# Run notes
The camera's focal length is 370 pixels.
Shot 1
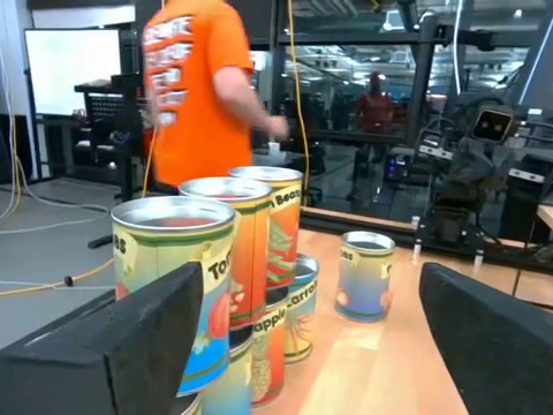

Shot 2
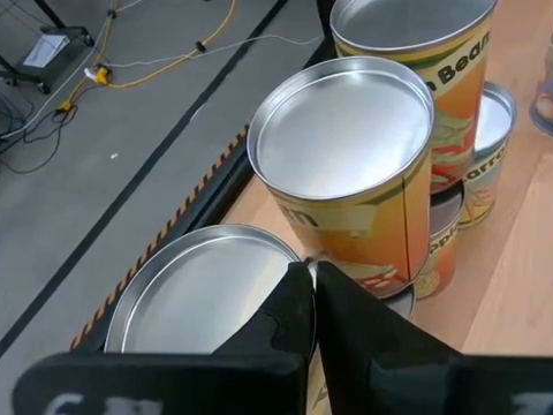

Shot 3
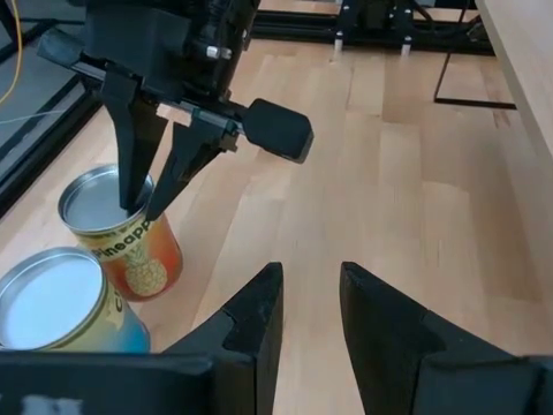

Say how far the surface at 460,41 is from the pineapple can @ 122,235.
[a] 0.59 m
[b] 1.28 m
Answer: a
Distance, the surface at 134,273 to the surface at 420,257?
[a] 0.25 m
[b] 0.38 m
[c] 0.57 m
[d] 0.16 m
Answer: a
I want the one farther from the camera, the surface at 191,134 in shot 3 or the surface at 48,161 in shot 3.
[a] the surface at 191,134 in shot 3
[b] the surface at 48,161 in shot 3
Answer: b
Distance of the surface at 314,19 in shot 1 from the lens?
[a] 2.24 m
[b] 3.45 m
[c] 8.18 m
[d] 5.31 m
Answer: b
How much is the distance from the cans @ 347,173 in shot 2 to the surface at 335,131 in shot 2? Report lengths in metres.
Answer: 0.02 m.
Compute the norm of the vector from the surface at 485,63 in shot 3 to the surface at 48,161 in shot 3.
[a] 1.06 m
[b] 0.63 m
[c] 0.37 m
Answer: b
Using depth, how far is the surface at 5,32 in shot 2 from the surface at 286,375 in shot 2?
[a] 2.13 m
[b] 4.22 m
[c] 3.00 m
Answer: b
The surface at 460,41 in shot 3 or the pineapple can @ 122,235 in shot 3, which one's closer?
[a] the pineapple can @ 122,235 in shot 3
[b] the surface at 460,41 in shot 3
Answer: a
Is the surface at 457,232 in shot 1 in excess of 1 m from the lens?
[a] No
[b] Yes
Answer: a
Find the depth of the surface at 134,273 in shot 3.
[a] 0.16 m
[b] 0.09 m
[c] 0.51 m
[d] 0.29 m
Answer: d
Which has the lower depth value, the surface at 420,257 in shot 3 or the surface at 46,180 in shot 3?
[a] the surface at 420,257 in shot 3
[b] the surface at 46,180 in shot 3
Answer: a
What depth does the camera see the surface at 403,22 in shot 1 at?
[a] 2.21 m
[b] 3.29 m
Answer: b
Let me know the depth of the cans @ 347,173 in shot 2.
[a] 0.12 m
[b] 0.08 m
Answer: a
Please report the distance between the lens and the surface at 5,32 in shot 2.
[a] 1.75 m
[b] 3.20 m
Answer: b
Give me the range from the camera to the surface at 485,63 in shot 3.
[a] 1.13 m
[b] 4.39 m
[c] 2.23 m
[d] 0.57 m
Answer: d
